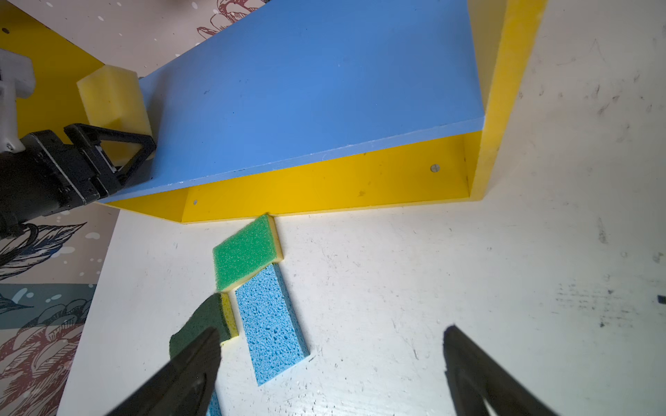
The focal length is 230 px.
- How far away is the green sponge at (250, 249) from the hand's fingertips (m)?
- 0.278 meters
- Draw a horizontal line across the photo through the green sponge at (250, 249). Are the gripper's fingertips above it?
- no
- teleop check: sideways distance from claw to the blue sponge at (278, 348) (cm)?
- 6.4 centimeters to the left
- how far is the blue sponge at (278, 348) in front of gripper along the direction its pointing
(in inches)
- 4.8 inches
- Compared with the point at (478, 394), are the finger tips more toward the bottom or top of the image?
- top
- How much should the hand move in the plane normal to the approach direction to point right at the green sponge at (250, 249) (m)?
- 0.117 meters to the left, 0.123 meters down
